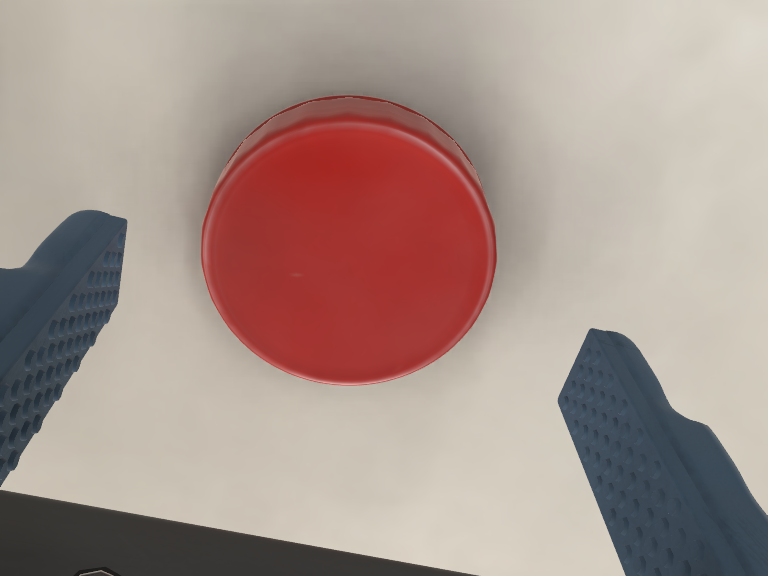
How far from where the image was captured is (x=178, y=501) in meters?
0.23

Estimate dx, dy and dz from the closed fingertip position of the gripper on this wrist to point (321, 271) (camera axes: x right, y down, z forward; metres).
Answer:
(-0.010, -0.010, 0.024)

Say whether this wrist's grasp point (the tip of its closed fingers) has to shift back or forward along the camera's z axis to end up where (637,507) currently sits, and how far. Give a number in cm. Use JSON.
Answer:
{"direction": "back", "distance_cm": 3.2}

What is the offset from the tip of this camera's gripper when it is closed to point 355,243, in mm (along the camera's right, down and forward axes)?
(-1, -16, 21)

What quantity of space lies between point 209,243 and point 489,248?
2.62 inches

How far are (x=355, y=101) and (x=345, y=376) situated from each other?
7.0cm

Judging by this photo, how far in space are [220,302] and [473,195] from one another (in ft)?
0.22

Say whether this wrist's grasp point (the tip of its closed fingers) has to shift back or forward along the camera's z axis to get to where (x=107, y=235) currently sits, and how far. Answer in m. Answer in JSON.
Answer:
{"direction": "back", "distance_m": 0.020}

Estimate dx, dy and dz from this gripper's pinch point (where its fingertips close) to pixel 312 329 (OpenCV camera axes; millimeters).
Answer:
(-13, 5, 31)

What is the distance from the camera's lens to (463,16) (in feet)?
0.56

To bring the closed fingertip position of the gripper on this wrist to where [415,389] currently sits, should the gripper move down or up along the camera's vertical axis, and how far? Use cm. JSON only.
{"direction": "down", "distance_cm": 2.4}

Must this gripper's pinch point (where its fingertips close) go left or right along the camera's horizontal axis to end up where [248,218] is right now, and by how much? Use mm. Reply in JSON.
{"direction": "left", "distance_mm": 26}

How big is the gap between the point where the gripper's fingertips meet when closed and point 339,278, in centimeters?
2.7

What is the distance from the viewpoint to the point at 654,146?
18.5cm

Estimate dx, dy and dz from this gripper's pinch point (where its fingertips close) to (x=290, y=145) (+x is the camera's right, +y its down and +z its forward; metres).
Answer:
(-0.015, -0.037, 0.009)

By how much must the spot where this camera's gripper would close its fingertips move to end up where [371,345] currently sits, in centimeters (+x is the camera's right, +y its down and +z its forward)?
(0.2, 0.9, 3.4)

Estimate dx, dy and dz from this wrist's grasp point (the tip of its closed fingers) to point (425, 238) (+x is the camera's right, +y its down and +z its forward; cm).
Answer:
(1.5, -1.7, 2.1)

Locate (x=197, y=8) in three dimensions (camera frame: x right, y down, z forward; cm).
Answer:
(-4.3, -6.4, 16.7)

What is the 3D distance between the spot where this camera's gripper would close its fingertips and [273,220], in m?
0.03

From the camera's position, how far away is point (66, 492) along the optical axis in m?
0.23
